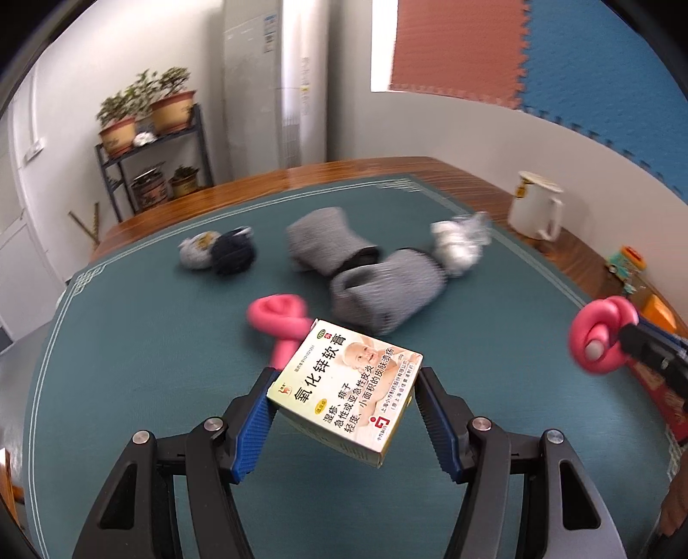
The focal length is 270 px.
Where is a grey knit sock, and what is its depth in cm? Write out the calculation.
Position in the image: (376, 297)
Opposite edges: (377, 264), (401, 323)
Span in the image = √((401 - 377)² + (323 - 264)²) = 64 px
True span ≈ 5.0 cm
Depth = focal length · true span / span in the image = 270 · 5.0 / 64 = 21.1 cm
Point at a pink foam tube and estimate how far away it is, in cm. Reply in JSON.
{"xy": [280, 317], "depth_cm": 19.7}
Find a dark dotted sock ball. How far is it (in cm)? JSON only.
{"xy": [232, 253], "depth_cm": 25.5}
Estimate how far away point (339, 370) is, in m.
0.10
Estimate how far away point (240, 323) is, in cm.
23.2
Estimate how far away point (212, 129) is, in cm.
116.0
